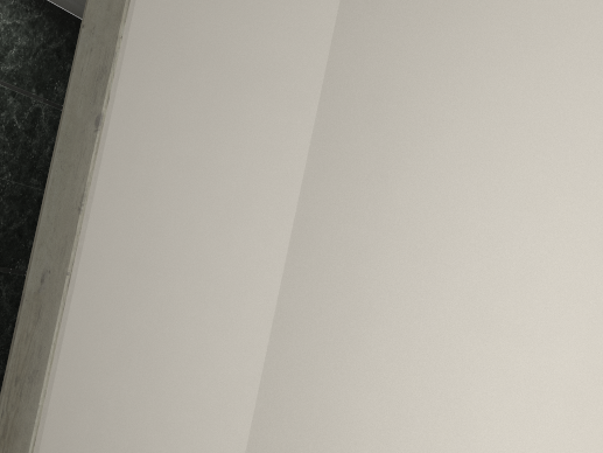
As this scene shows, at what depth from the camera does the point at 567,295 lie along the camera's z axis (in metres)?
2.65

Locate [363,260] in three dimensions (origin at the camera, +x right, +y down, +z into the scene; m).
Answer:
(0.18, 0.10, 3.01)

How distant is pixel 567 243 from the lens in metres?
2.67

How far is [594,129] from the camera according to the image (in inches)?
106

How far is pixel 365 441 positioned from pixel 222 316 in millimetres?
636

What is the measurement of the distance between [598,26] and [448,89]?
1.51 feet

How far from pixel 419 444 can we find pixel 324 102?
1094 mm

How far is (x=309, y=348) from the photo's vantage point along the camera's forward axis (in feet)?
10.1

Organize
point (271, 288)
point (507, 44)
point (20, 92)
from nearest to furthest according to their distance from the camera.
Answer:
point (507, 44), point (271, 288), point (20, 92)

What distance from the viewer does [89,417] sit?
3.37 meters

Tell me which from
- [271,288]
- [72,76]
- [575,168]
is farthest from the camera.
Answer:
[72,76]

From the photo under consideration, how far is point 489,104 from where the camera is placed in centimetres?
287

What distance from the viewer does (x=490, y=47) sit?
290cm

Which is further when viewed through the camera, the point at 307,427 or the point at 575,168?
the point at 307,427

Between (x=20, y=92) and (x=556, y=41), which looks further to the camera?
(x=20, y=92)

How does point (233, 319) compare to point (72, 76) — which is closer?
point (233, 319)

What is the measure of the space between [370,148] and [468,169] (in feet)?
1.11

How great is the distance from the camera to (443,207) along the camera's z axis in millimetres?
2897

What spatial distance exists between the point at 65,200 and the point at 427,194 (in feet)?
4.28

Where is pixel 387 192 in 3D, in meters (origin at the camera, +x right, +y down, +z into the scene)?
(0.26, -0.10, 3.01)

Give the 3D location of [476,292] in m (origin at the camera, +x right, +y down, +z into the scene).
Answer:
(0.49, 0.18, 2.79)

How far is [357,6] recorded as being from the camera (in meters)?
3.19

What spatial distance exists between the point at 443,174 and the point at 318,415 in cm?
80
